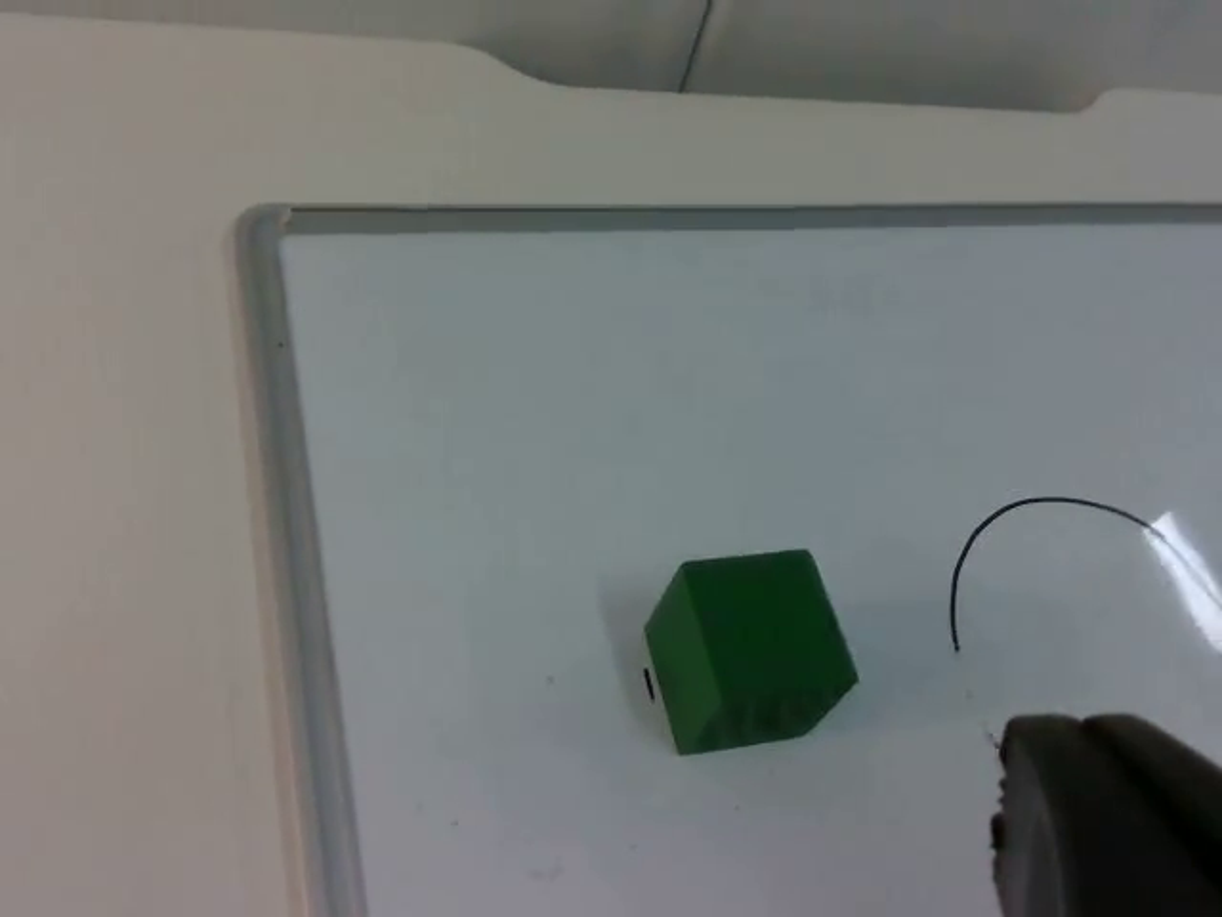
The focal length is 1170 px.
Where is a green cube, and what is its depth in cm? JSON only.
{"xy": [749, 650], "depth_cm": 37.2}
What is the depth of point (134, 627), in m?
0.388
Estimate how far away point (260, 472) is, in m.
0.433
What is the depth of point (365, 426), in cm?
45.5
